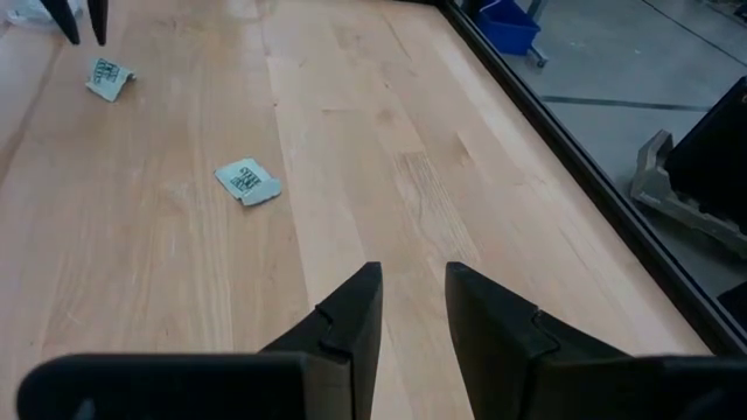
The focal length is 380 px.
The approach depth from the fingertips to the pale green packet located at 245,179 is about 19.0 cm.
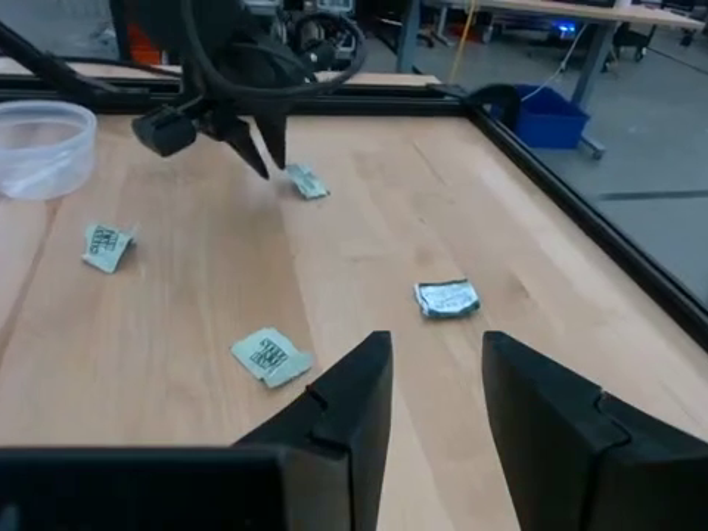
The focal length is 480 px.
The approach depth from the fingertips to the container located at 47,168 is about 31.5 cm.
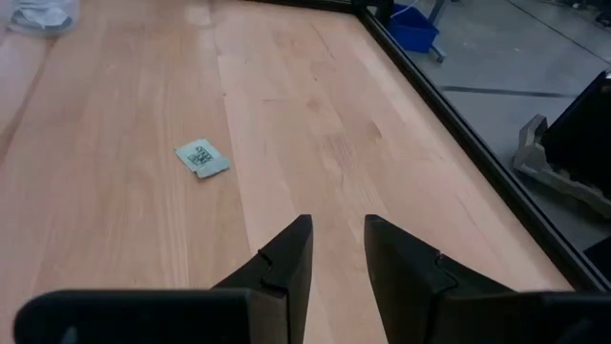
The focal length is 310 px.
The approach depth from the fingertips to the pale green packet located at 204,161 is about 18.5 cm.
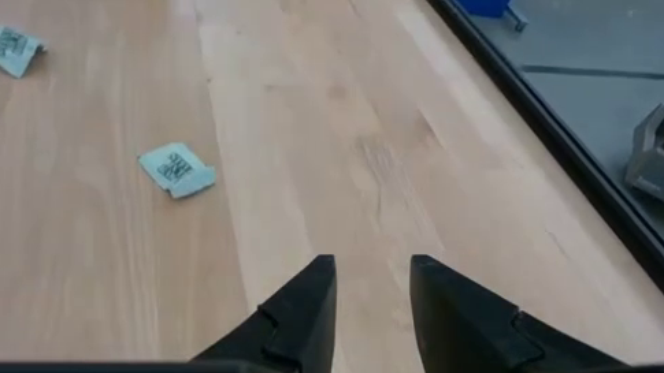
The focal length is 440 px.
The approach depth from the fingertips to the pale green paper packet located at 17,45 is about 25.3 cm.
